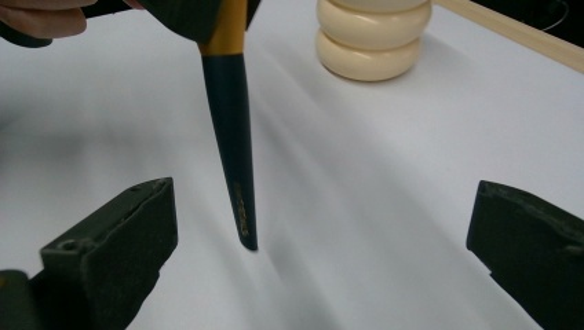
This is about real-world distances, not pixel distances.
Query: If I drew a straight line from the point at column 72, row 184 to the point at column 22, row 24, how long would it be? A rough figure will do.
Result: roughly 118 millimeters
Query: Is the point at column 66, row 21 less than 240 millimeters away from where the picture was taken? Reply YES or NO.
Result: YES
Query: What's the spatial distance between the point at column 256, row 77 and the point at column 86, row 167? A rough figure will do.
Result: roughly 168 millimeters
